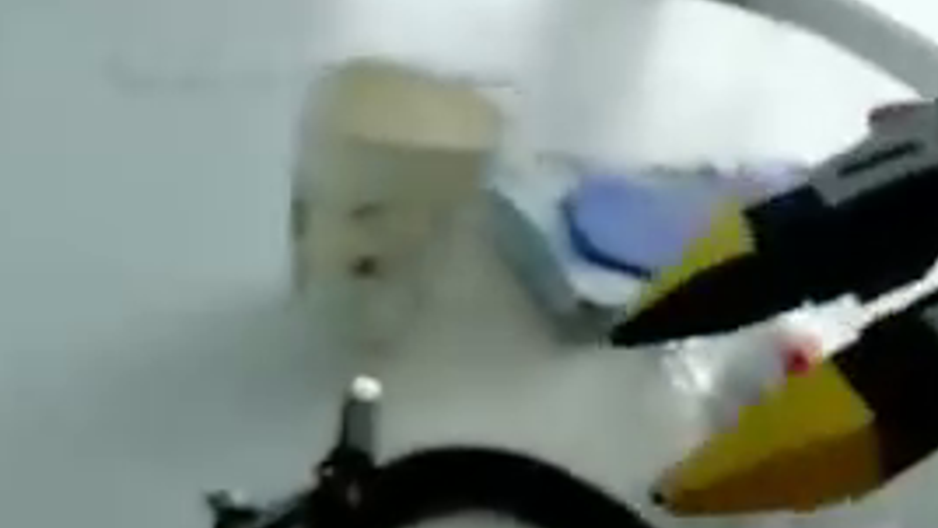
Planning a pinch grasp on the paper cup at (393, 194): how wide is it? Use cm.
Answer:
5.3 cm
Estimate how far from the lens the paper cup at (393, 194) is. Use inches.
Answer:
8.0 in
